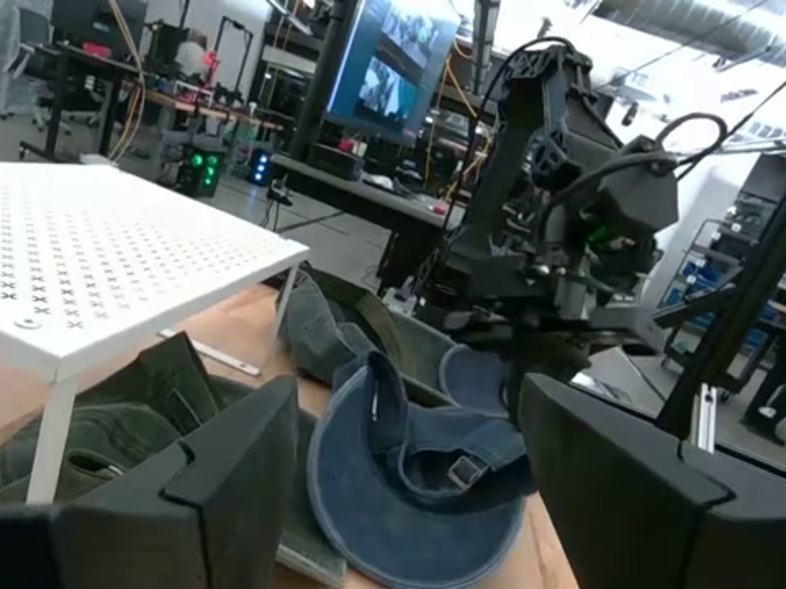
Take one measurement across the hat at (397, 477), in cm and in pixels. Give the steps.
Physical size ≈ 15.2 cm
Edges: (314, 433), (513, 538)
Size in the image = sqrt((513 - 314)^2 + (538 - 433)^2) = 225 px
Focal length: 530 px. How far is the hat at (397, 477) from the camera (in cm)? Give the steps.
Depth = focal length * physical size / size in the image = 530 * 15.2 / 225 = 35.8 cm
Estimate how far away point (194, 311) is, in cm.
28.5
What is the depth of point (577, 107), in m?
0.521
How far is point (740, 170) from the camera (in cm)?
448.5
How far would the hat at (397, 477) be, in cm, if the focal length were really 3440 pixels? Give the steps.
Depth = focal length * physical size / size in the image = 3440 * 15.2 / 225 = 232.4 cm
